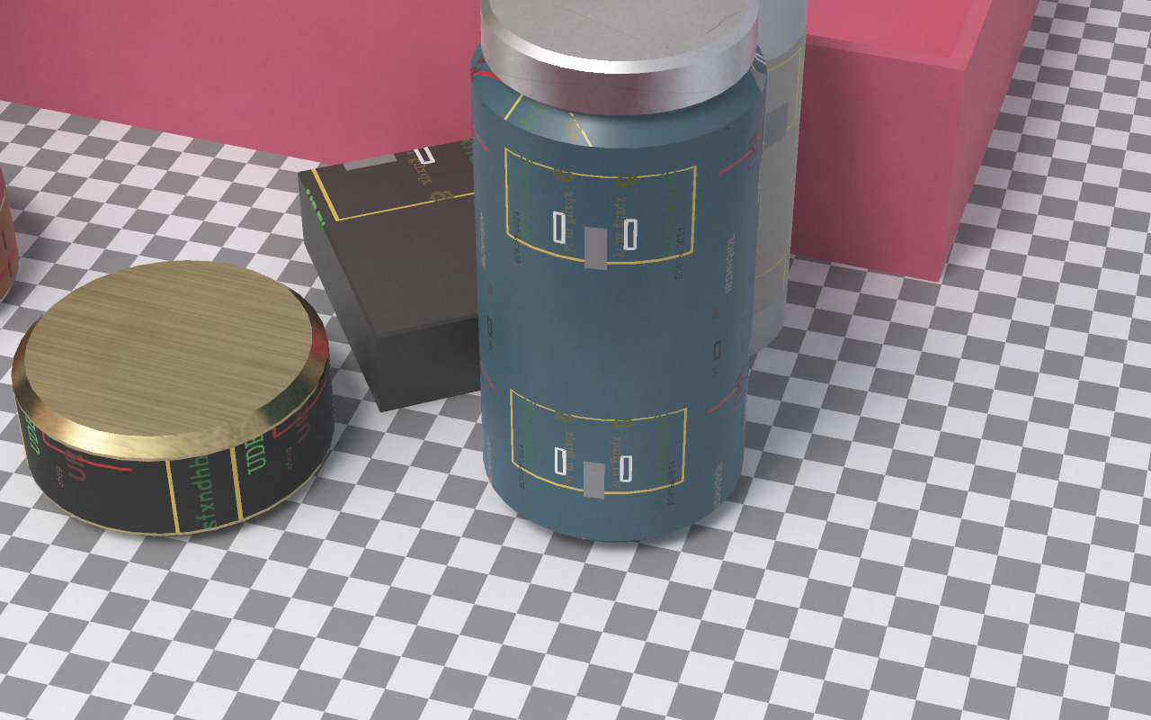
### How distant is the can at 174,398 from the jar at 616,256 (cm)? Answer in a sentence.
Measured in 3D, the distance from the jar at 616,256 to the can at 174,398 is 13.3 centimetres.

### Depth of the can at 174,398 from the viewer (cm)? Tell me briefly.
The camera depth at the can at 174,398 is 59.2 centimetres.

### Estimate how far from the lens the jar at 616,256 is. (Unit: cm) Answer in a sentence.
From the lens, the jar at 616,256 is about 53.4 centimetres away.

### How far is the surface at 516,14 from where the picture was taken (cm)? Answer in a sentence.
Relative to the camera, the surface at 516,14 sits at a depth of 52.3 centimetres.

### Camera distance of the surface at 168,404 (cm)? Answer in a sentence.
From the viewpoint of this photo, the surface at 168,404 is 59.0 centimetres away.

